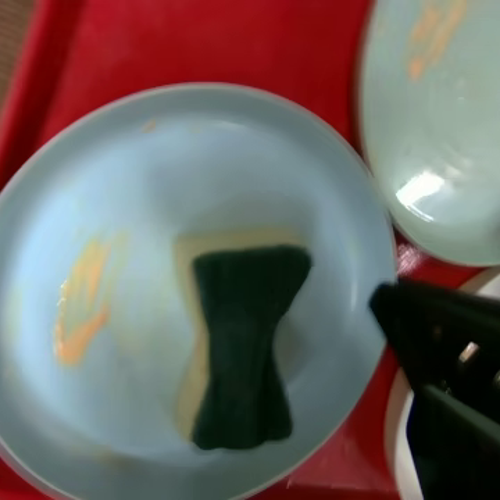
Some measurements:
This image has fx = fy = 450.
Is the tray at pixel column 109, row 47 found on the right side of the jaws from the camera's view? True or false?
False.

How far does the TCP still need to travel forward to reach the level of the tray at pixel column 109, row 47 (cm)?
11.5cm.

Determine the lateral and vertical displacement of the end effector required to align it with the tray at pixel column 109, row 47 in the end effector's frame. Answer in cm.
3.4cm left, then 6.6cm up.

